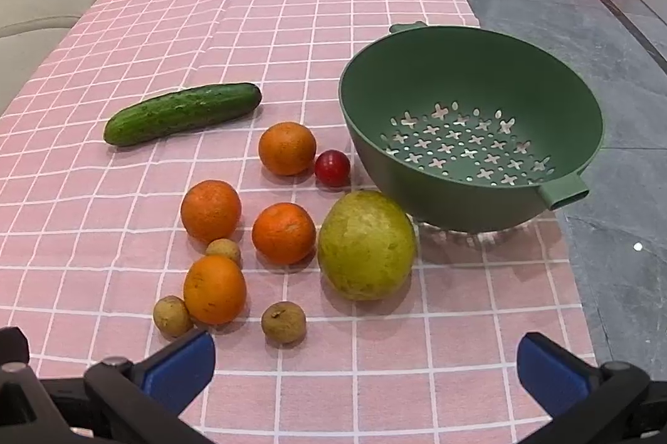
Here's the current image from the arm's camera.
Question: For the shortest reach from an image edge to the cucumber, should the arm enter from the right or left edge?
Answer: Left

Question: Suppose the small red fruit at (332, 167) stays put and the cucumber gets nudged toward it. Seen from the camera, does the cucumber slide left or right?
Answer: Right

